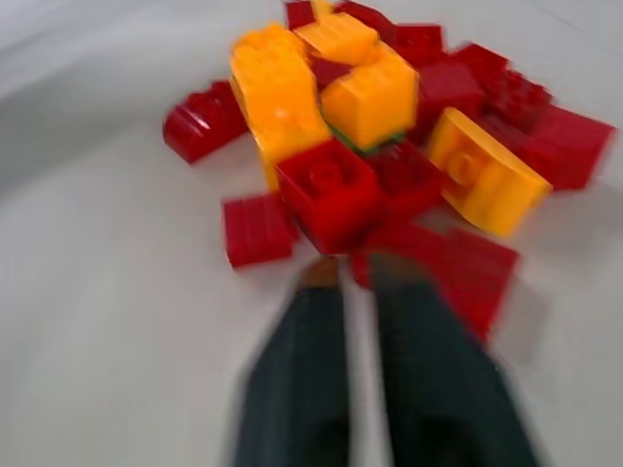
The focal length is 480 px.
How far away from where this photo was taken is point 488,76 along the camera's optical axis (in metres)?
0.25

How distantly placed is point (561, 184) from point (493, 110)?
4.9 cm

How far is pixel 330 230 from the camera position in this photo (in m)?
0.19

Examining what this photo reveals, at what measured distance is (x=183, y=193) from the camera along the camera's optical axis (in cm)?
23.9

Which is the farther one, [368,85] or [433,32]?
[433,32]

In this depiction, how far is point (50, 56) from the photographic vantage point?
0.33 m

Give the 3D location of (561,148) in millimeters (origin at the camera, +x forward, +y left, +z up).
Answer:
(203, -109, 37)

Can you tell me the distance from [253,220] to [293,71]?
67 mm

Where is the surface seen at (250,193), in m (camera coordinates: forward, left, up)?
(0.235, 0.029, 0.019)

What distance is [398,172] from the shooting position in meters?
0.21

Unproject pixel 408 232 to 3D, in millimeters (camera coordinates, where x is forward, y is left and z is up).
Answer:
(197, -40, 0)

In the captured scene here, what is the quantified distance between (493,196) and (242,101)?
11.7 cm

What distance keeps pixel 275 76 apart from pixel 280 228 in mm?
65

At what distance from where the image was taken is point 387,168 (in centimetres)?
20.8

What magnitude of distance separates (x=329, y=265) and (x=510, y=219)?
13.8 cm

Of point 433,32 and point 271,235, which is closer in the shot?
point 271,235

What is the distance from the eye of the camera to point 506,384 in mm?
67

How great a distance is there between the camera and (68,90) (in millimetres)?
305

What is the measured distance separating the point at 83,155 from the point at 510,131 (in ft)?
0.72

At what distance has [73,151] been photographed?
0.872 feet

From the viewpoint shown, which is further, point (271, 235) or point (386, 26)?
point (386, 26)
